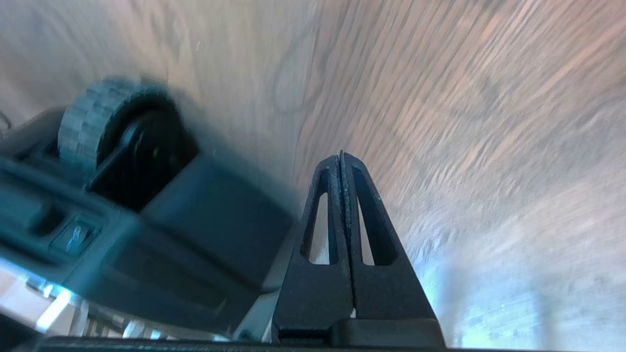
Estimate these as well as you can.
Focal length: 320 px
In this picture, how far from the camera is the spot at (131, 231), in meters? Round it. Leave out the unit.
0.29

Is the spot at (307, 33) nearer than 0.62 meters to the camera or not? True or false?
true

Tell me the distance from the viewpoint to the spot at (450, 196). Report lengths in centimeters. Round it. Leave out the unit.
36

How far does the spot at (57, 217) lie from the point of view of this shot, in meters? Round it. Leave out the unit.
0.29

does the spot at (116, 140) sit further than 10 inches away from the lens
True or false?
true

